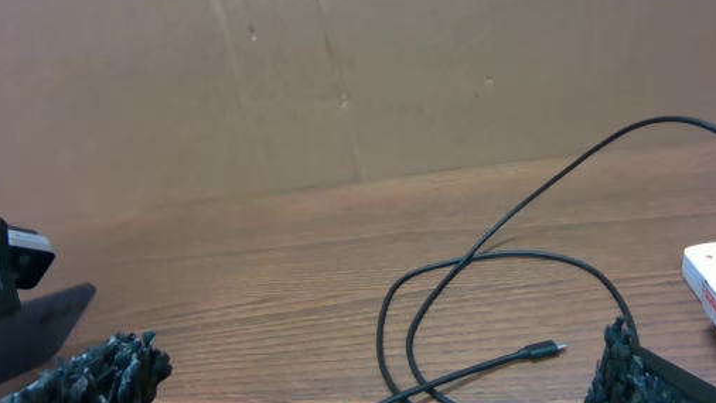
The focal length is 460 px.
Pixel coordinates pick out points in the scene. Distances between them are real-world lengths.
How far off is pixel <309, 398> from pixel <636, 212>?
Answer: 34.8 centimetres
Find the depth of pixel <171, 393>.
Answer: 36.9 centimetres
Work out how far pixel <636, 212> is from the camera's viewpoint.
Answer: 43.5 centimetres
I'd like the distance from the camera to pixel <309, 398>.
Answer: 33.1 centimetres
